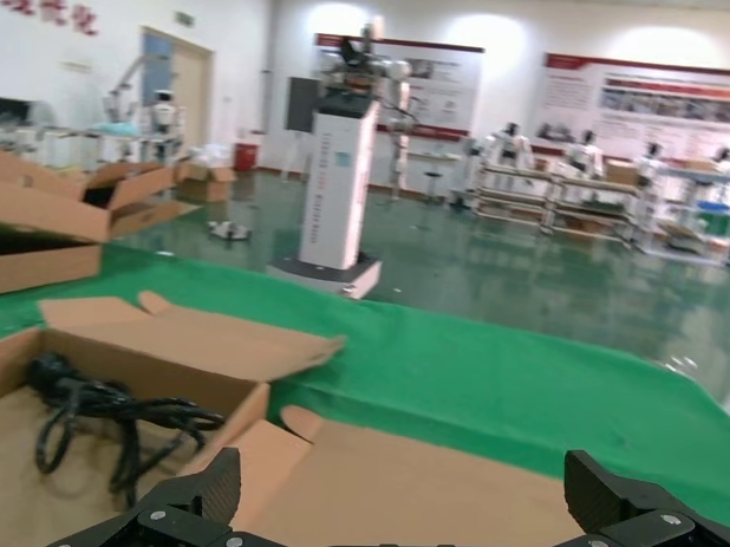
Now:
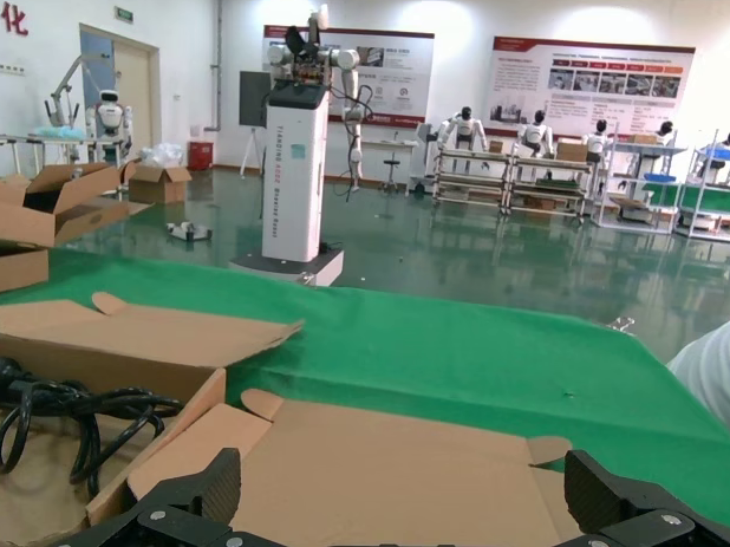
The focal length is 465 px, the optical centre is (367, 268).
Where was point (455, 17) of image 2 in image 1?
[508, 32]
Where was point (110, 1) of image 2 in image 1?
[174, 6]
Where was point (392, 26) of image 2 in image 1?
[443, 39]
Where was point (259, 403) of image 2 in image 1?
[298, 421]
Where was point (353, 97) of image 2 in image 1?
[401, 108]
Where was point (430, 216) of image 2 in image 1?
[468, 231]
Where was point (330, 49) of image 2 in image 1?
[379, 59]
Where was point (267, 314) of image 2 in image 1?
[308, 326]
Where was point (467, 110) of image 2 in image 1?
[513, 126]
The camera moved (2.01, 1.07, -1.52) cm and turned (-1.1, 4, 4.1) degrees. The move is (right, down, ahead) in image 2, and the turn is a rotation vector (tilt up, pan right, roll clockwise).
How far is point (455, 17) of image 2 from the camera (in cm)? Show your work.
Same point in image 1: (508, 32)
Lens distortion: small
With the camera's turn undone = (508, 32) rotated by (1.1, -4, -4.1) degrees = (457, 17)
Parallax in x = 457 − 455 = 2 px, too small to triangulate
Estimated depth ≈ 632.7 cm
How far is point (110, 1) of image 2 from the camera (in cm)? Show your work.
Same point in image 1: (174, 6)
Lens distortion: small
With the camera's turn undone = (174, 6) rotated by (1.1, -4, -4.1) degrees = (113, 1)
Parallax in x = 113 − 110 = 3 px, too small to triangulate
Estimated depth ≈ 556.3 cm
